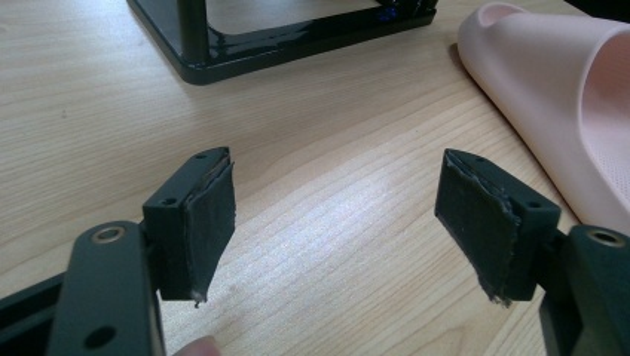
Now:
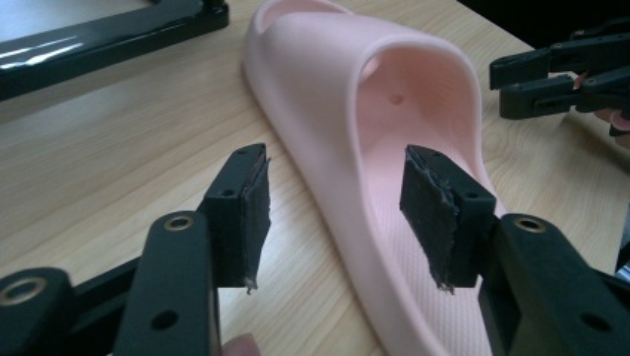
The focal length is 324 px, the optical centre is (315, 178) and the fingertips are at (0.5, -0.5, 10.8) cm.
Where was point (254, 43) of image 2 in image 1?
[478, 33]
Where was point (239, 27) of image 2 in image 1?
[443, 24]
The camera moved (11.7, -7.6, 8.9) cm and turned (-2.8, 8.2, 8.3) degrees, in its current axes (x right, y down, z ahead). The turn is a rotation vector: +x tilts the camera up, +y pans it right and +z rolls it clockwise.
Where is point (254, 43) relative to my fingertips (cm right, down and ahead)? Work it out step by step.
In image 1: (478, 33)
Lens distortion: small
With the camera's turn undone = (478, 33) rotated by (2.8, -8.2, -8.3) degrees = (404, 4)
Parallax in x = 404 - 254 = 150 px
Pixels from centre = 404 - 315 = 89 px
Depth = (focal length × move right - pixels from centre × move ahead) / parallax = (324 × 11.7 - 89 × 8.9) / 150 = (3790.8 - 792.1) / 150 = 2998.7 / 150 = 20.0 cm
Right of the camera = (x - centre x) × depth / focal length = (254 - 315) × 20.0 / 324 = -3.8 cm
Down from the camera = (y - centre y) × depth / focal length = (43 - 178) × 20.0 / 324 = -8.3 cm
From the fingertips = (right, down, depth) - fingertips = (-3.8, -8.3, 20.0) - (0.5, -0.5, 10.8) = (-4.3, -7.8, 9.2) cm
Between the fingers? no
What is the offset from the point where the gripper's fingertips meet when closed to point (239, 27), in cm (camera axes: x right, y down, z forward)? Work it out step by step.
In image 1: (443, 24)
Lens distortion: small
With the camera's turn undone = (443, 24) rotated by (2.8, -8.2, -8.3) degrees = (371, -3)
Parallax in x = 371 - 239 = 132 px
Pixels from centre = 371 - 315 = 56 px
Depth = (focal length × move right - pixels from centre × move ahead) / parallax = (324 × 11.7 - 56 × 8.9) / 132 = (3790.8 - 498.4) / 132 = 3292.4 / 132 = 24.9 cm
Right of the camera = (x - centre x) × depth / focal length = (239 - 315) × 24.9 / 324 = -5.8 cm
Down from the camera = (y - centre y) × depth / focal length = (27 - 178) × 24.9 / 324 = -11.6 cm
From the fingertips = (right, down, depth) - fingertips = (-5.8, -11.6, 24.9) - (0.5, -0.5, 10.8) = (-6.3, -11.1, 14.1) cm
Between the fingers? no
